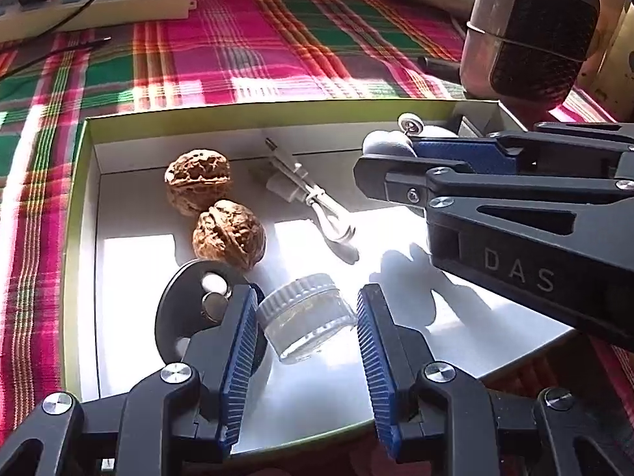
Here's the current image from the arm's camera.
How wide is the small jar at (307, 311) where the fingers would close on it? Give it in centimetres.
2.5 cm
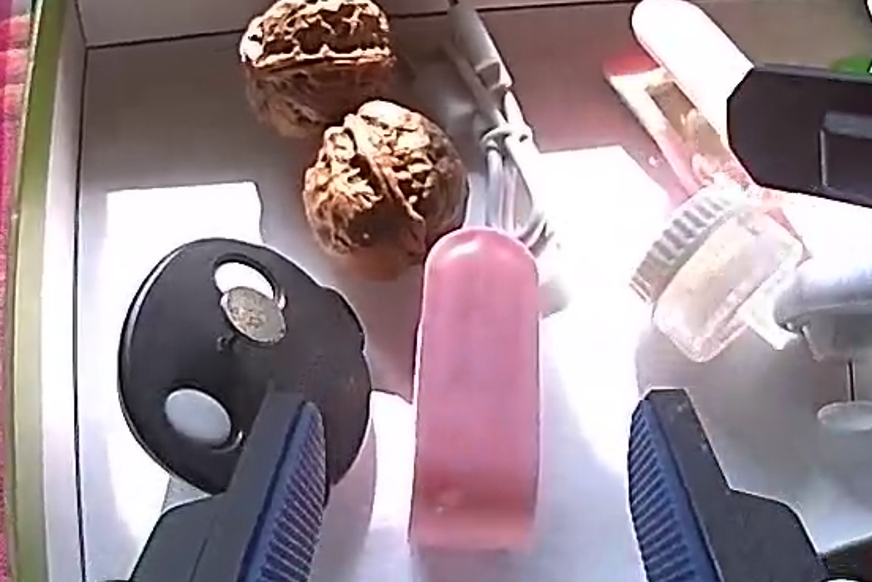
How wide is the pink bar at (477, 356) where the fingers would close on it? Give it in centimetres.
1.8 cm
